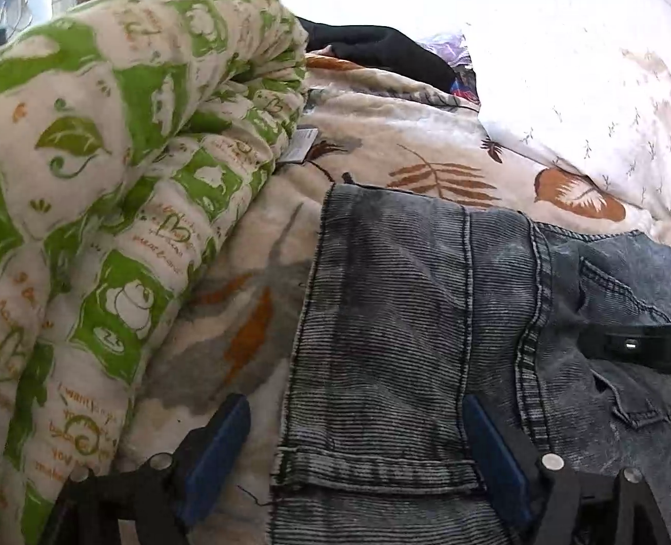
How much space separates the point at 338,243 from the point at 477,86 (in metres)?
0.341

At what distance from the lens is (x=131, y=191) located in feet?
0.394

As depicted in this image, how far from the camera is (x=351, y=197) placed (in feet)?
0.456

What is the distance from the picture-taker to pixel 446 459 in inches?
3.25

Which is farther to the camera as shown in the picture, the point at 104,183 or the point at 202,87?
the point at 202,87

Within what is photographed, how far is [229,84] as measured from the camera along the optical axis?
0.678ft

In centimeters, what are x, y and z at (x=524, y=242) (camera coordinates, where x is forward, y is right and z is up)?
(12.8, 8.8, 1.7)

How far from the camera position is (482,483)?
0.075 m

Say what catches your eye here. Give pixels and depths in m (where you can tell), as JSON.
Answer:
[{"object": "rolled green-and-white quilt", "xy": [76, 216]}, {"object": "white pillow", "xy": [589, 113], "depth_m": 0.241}, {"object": "black garment", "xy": [383, 52], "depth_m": 0.340}]

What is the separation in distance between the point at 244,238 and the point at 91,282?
102 millimetres

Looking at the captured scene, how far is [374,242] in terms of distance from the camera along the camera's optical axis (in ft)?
0.405

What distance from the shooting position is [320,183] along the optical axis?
22.9cm

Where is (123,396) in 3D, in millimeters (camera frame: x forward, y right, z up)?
(90, -79, -42)

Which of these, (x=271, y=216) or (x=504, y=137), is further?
(x=504, y=137)

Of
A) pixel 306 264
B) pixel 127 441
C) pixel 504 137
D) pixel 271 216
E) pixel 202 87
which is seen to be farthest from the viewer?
pixel 504 137

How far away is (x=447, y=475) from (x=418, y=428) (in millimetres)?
19

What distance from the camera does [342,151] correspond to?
27.1 cm

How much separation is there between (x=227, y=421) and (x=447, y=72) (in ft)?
1.547
